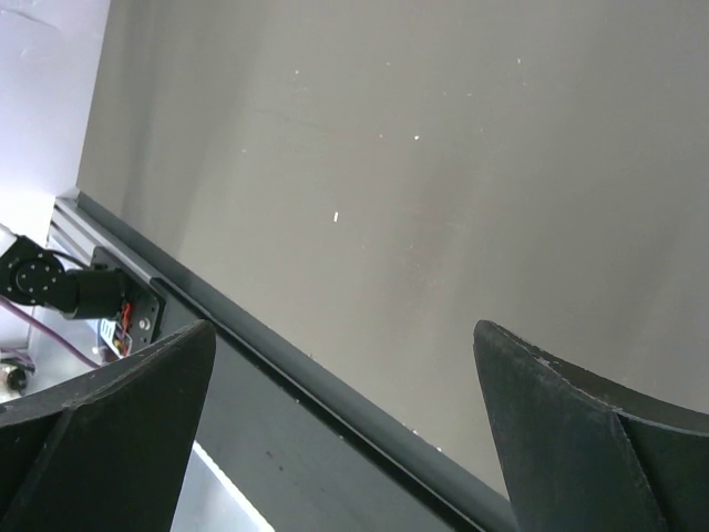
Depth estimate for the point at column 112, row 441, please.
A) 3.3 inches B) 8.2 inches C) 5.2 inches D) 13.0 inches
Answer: A) 3.3 inches
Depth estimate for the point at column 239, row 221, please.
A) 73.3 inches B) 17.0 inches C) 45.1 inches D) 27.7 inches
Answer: B) 17.0 inches
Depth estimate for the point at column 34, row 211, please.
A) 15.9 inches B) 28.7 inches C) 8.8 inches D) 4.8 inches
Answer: B) 28.7 inches
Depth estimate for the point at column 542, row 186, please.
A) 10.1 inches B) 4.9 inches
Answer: A) 10.1 inches
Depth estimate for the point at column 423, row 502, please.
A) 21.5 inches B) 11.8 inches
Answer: B) 11.8 inches
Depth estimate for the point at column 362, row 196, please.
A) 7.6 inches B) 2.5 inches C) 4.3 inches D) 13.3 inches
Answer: D) 13.3 inches
